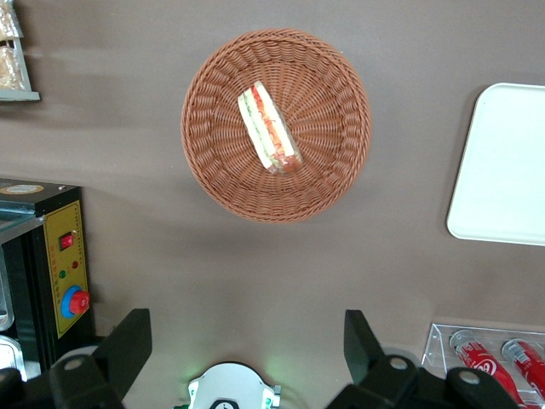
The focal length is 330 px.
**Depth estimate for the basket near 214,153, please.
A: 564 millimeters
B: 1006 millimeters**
A

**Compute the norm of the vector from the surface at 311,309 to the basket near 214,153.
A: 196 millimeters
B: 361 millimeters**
B

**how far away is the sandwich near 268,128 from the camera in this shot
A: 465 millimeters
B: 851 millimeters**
A

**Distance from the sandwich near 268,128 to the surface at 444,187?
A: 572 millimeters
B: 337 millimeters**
B

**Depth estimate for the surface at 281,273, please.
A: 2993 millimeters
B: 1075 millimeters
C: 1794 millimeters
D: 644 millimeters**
D

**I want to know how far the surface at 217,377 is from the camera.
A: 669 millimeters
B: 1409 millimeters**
A

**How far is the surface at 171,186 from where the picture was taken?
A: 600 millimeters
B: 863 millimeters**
A

